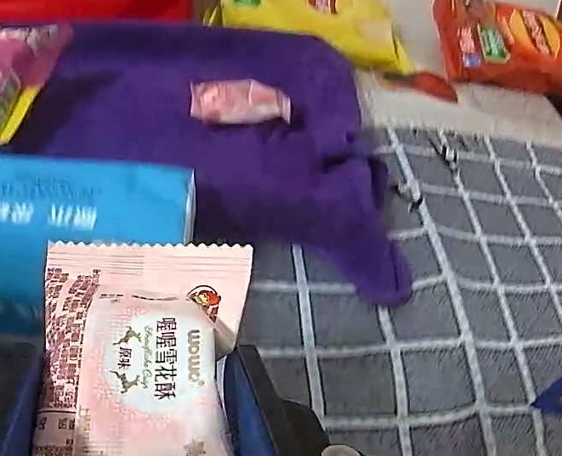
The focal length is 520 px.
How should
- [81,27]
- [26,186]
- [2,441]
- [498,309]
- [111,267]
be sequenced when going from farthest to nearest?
[81,27]
[498,309]
[26,186]
[111,267]
[2,441]

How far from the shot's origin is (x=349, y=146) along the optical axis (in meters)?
0.31

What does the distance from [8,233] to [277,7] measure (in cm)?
33.5

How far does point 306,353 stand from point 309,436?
0.529 feet

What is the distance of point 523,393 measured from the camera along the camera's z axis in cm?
24.6

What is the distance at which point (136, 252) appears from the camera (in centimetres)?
12.9

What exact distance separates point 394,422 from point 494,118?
320 mm

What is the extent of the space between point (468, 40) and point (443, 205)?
0.24m

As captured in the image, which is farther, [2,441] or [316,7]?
[316,7]

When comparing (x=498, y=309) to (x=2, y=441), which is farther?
(x=498, y=309)

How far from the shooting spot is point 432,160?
0.37 meters

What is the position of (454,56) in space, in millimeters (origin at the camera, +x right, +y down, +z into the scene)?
(181, -165, 485)

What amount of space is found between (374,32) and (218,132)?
203 millimetres

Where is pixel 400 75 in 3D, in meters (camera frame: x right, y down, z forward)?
(0.118, -0.140, 0.472)

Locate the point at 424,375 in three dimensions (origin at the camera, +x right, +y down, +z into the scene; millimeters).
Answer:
(74, 71, 246)

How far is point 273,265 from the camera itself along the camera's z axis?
0.28 m

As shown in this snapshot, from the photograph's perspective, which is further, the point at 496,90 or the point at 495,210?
the point at 496,90

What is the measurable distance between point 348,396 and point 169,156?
186 millimetres

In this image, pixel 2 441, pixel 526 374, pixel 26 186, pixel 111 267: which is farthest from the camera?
pixel 526 374

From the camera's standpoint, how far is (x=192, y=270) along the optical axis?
12.7 centimetres

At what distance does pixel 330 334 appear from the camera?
258mm

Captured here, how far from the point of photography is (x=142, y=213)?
8.50 inches

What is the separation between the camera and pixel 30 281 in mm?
185
